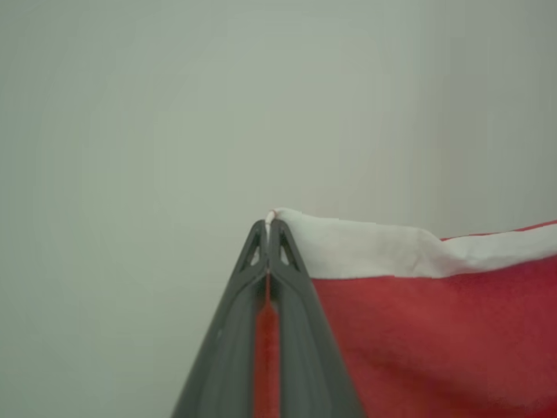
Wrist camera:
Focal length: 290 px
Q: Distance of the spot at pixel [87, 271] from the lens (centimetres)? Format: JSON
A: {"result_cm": 27.4}
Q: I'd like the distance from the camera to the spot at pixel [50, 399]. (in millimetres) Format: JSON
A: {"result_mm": 271}
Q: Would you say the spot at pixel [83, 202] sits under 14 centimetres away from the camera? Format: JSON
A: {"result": false}
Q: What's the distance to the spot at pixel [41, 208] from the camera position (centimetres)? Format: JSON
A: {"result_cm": 25.4}
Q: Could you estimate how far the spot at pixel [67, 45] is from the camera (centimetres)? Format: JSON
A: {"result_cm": 29.1}
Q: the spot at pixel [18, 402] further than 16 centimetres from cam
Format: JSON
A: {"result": true}
